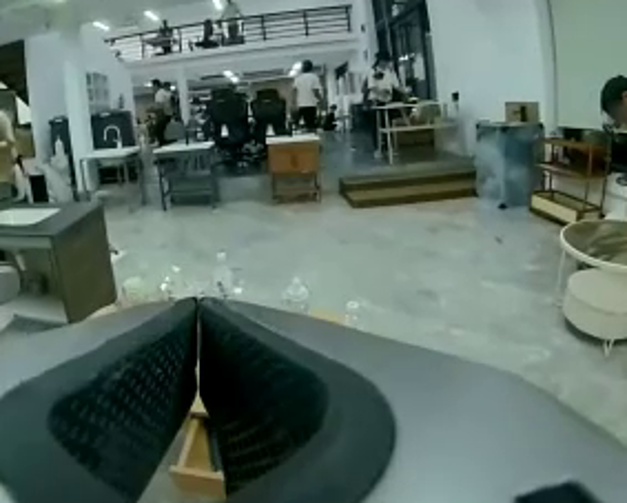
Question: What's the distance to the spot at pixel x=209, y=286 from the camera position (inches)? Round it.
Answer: 43 inches

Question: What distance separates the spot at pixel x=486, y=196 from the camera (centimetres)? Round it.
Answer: 359 centimetres

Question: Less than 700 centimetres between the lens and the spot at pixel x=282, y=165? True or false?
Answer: True

